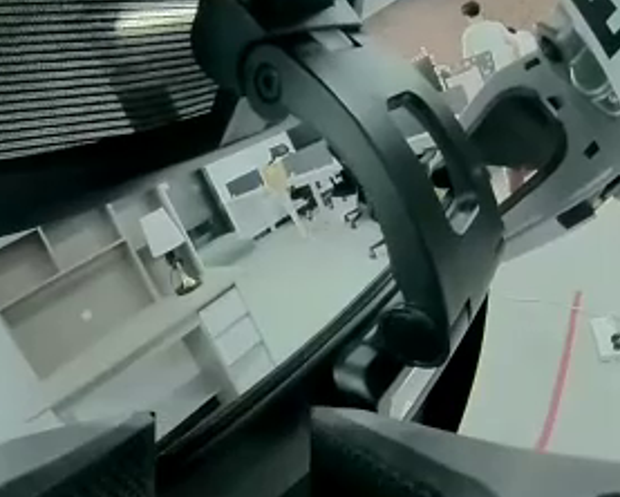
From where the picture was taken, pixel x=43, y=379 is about 106.0 cm away.
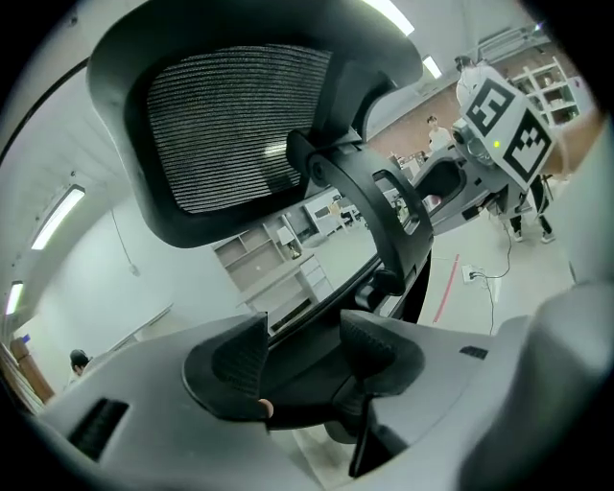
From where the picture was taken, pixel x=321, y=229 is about 524.5 cm away.
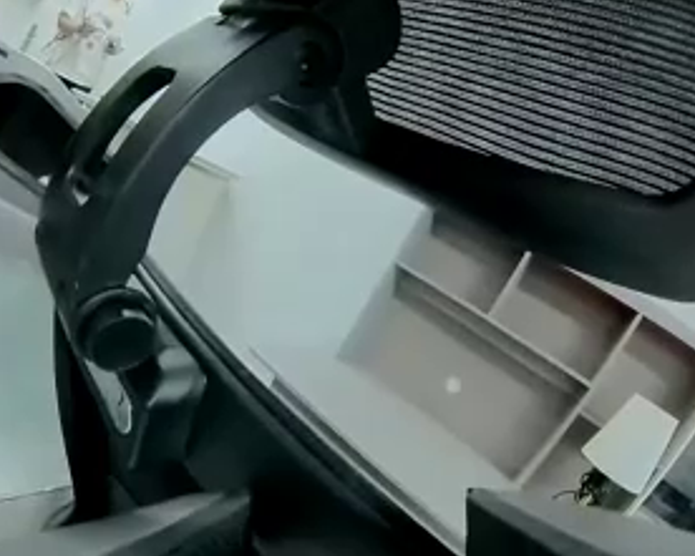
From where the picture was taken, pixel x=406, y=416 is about 99.3 cm away.
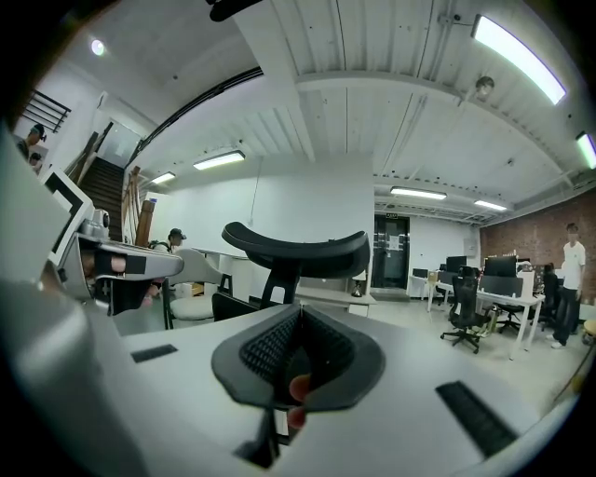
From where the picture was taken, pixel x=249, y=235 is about 26.4 cm away.
